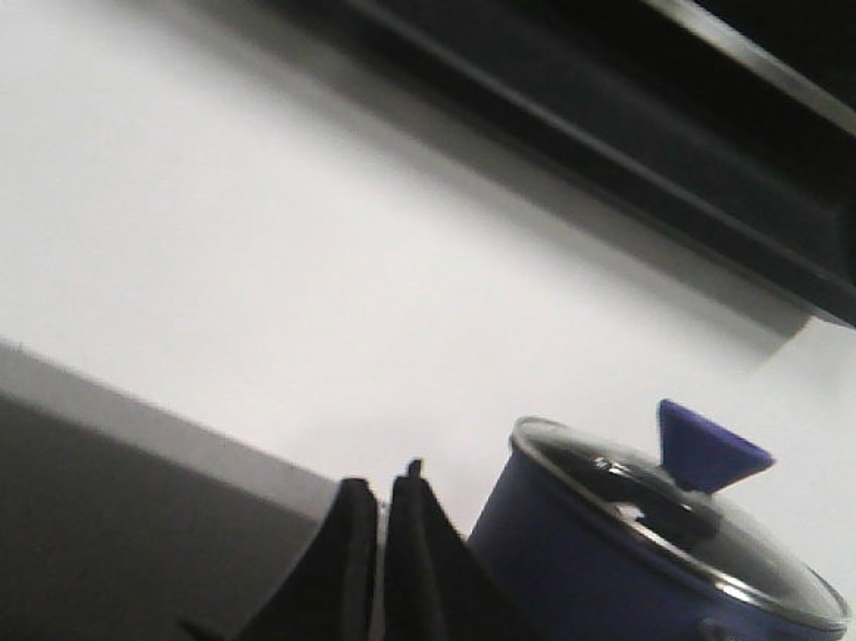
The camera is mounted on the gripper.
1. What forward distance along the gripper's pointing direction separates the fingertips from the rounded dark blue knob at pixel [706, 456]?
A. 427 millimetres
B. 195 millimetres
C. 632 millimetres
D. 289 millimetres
B.
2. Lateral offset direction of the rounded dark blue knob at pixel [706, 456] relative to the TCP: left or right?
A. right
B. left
A.
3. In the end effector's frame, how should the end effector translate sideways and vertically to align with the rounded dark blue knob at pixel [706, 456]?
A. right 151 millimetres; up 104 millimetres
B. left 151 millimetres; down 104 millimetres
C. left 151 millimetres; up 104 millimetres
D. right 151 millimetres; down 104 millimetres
D.
